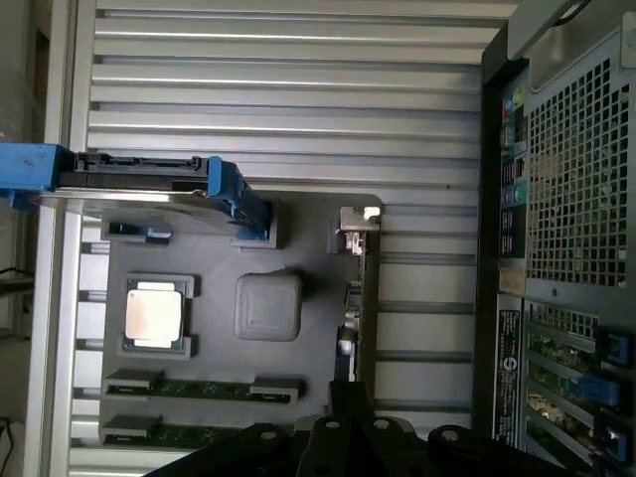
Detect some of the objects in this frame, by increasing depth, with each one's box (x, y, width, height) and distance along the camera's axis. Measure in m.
green RAM module: [106, 379, 186, 25], 0.296 m
computer processor chip: [125, 289, 58, 59], 0.299 m
green RAM module: [104, 424, 134, 25], 0.299 m

